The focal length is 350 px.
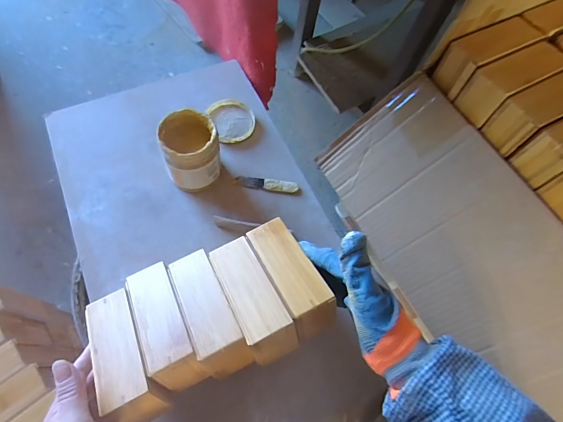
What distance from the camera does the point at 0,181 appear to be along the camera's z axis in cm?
100.2

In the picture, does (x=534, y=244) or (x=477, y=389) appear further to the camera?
(x=534, y=244)

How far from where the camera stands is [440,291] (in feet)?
1.630

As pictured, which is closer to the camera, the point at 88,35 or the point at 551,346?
the point at 551,346

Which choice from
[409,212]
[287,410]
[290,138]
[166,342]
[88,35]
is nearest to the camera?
[166,342]

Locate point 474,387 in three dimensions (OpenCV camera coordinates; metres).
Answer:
(0.158, 0.146, 0.299)

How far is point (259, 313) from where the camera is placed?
36.2cm

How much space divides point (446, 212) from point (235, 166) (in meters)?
0.317

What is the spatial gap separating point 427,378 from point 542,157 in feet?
0.994

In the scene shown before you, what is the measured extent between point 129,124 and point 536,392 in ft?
2.290

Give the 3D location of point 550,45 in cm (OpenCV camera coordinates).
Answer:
(35.3, -21.8, 48.3)

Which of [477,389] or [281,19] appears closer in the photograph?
[477,389]

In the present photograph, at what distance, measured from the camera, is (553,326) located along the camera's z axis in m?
0.434

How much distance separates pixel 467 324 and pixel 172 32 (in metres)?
1.265

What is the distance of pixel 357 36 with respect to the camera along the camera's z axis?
1.023m

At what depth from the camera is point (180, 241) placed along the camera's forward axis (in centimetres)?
50.9

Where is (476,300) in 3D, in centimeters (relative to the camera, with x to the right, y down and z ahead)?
(25.4, 11.8, 47.5)

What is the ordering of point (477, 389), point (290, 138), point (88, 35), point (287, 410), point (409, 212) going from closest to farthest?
point (477, 389)
point (287, 410)
point (409, 212)
point (290, 138)
point (88, 35)

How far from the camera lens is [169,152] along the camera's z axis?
1.501ft

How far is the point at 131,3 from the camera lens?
1.298 m

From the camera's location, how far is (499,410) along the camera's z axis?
11.35 inches

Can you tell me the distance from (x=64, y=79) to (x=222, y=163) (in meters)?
0.886

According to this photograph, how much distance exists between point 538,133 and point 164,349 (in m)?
0.483
